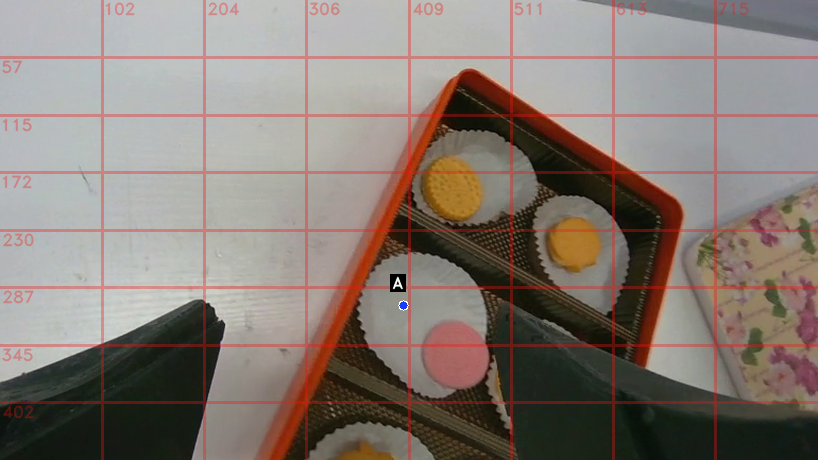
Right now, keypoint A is 16cm from the gripper tips.
